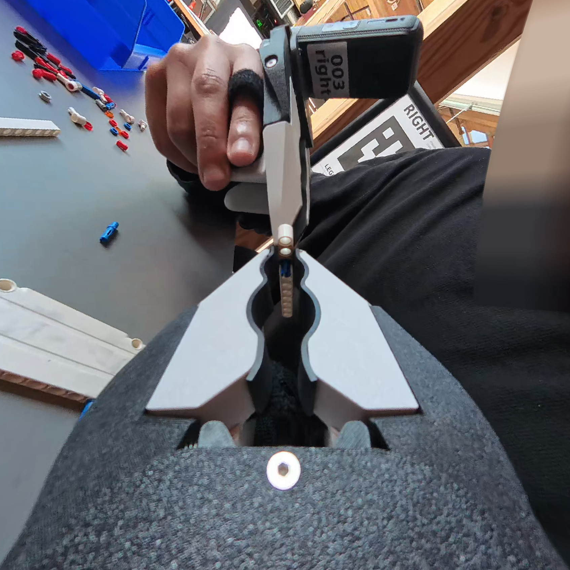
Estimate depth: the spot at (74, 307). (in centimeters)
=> 15.3 centimeters
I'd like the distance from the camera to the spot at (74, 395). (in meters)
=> 0.126 meters
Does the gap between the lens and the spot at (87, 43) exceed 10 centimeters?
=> yes
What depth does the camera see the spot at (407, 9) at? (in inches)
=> 156.9 inches
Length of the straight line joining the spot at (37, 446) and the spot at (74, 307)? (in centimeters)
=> 6.9 centimeters
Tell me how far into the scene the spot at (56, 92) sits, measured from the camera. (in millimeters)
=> 248 millimeters
